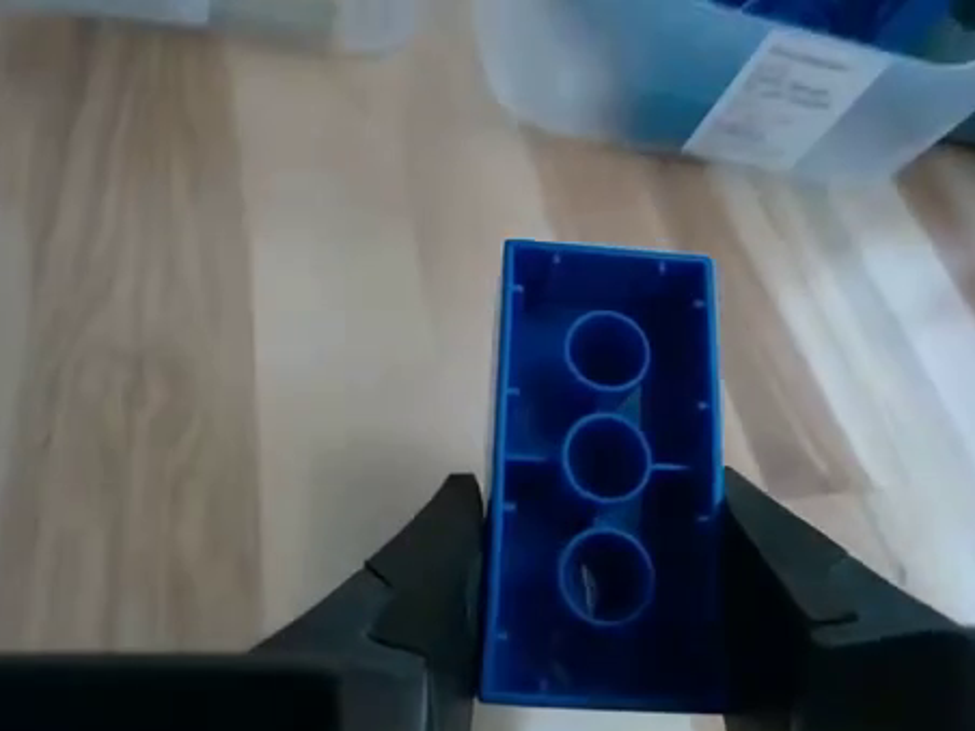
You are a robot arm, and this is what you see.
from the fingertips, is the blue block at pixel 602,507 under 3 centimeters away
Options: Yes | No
Yes

